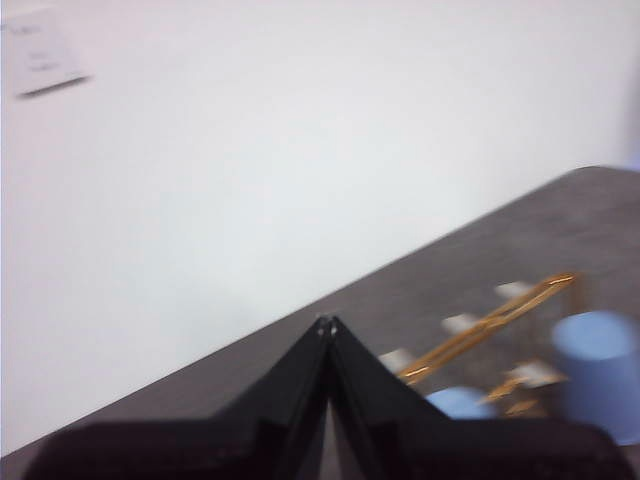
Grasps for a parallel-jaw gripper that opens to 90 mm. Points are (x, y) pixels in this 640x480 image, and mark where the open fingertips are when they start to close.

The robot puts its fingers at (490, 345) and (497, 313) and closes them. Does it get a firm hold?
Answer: No

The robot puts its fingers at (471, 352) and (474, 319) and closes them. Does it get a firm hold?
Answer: Yes

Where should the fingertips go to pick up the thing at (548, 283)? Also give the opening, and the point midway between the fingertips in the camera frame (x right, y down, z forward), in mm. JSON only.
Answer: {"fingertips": [[488, 309], [555, 325]], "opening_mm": 66, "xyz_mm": [192, 76, 454]}

